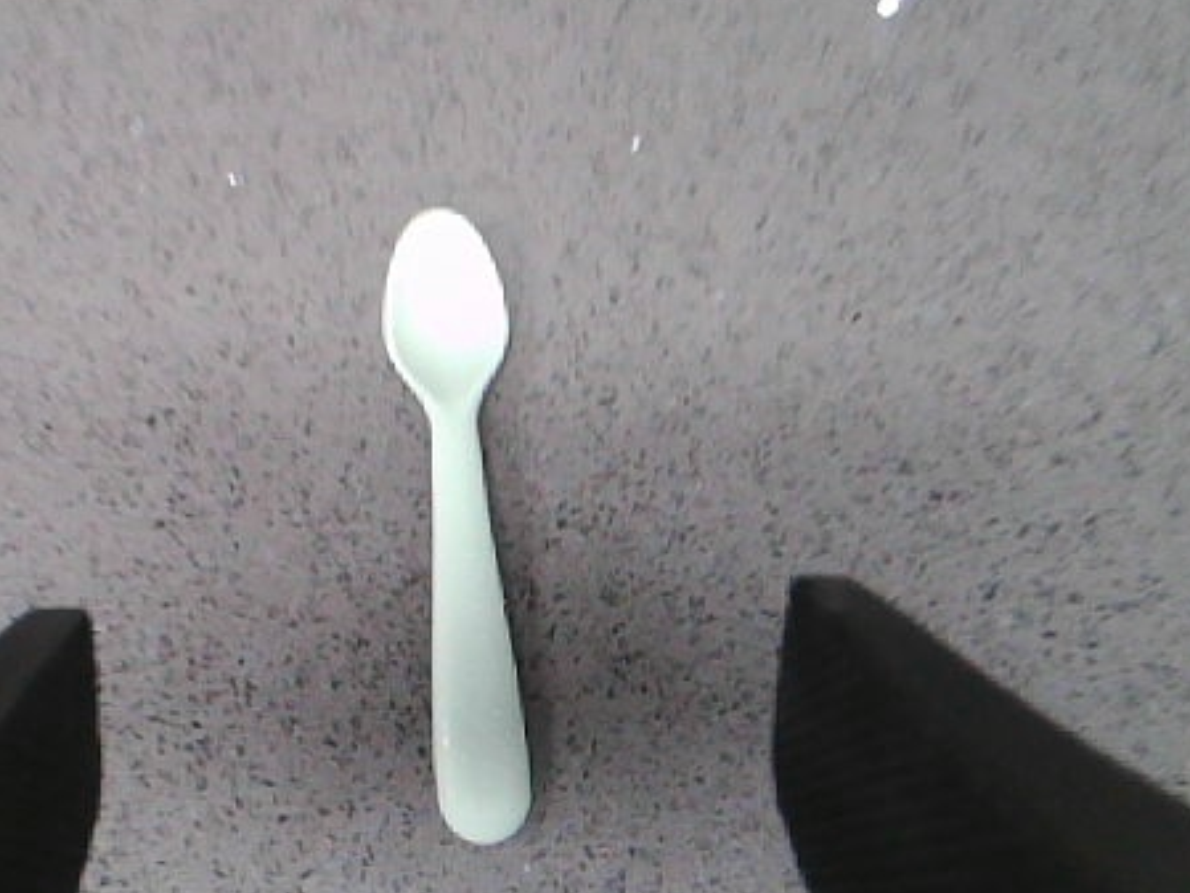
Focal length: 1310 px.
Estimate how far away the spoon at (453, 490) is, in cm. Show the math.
Real size ≈ 15.9 cm
Edge pixels: (440, 210), (470, 840)
Size in pixels = √((470 - 440)² + (840 - 210)²) = 631 px
Distance = focal length · real size / size in pixels = 1310 · 15.9 / 631 = 33.0 cm
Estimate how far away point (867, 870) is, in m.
0.10
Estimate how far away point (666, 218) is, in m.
0.36
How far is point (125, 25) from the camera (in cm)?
39.9
